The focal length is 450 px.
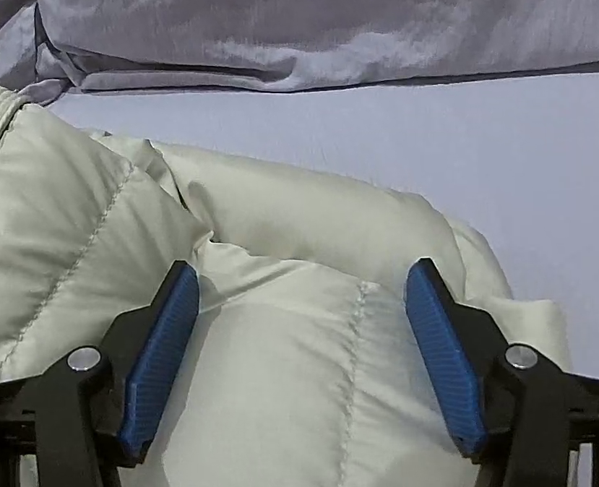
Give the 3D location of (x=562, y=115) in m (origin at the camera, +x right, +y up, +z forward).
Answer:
(0.178, 0.078, 0.253)

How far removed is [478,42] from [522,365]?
0.26 m

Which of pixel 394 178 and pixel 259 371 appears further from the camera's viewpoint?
pixel 394 178

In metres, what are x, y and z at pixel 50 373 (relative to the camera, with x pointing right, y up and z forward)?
(-0.048, -0.028, 0.075)

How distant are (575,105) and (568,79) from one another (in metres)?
0.04

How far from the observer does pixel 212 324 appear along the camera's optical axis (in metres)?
0.12

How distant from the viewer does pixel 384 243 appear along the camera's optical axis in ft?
0.46

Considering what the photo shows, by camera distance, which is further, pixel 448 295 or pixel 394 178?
pixel 394 178

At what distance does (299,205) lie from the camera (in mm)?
145

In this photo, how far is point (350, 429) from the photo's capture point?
0.09 meters

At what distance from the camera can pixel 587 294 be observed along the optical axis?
172mm

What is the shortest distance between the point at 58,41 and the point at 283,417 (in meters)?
0.33

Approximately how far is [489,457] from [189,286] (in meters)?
0.08

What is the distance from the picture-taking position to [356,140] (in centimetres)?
25.1

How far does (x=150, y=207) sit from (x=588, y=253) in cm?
19.5

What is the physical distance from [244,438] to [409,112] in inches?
8.98

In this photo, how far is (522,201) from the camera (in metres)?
0.21

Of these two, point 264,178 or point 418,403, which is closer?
point 418,403

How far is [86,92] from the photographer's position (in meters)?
0.32

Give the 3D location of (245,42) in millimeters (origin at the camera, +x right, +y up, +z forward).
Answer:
(-37, 132, 272)

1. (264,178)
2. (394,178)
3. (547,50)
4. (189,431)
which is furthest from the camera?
(547,50)

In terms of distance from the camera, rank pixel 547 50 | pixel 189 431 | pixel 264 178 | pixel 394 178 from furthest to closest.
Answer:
pixel 547 50, pixel 394 178, pixel 264 178, pixel 189 431

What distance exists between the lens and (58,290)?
0.363 ft
